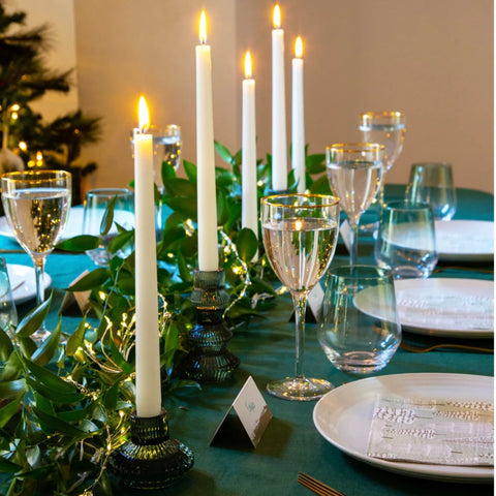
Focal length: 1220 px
Question: Ignore everything else; how wide is the stemless water tumbler at (360, 318)?
Answer: ~0.3 feet.

Question: Where along the depth axis is the stemless water tumbler at (360, 318), counting from the camera?
Answer: ~4.2 feet.

Question: Tell me the actual length of the wine glass at (299, 267).
Answer: ~0.7 feet.

Question: How long is the green glass candlestick holder at (209, 331)?
Answer: ~0.4 feet.

Question: How much distance lies between the white dinner plate at (359, 409) and the place card at (244, 419), point to point?
Answer: ~0.4 feet.

